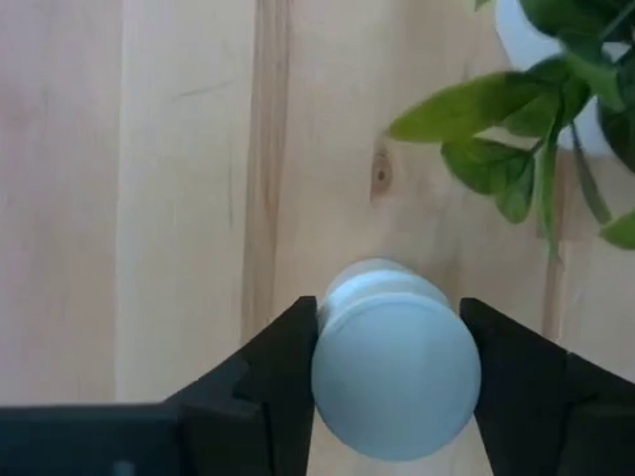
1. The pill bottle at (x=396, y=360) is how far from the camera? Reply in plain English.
The range from the camera to the pill bottle at (x=396, y=360) is 8.3 cm.
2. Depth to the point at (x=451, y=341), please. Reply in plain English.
Along the camera's viewing axis, the point at (x=451, y=341) is 8.2 cm out.
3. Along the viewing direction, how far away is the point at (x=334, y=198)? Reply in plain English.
The distance between the lens and the point at (x=334, y=198) is 15.3 cm.
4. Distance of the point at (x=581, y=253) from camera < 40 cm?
yes
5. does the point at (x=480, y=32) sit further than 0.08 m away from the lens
yes
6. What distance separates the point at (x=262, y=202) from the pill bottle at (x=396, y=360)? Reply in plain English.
Going straight from the point at (x=262, y=202) to the pill bottle at (x=396, y=360) covers 8.7 cm.
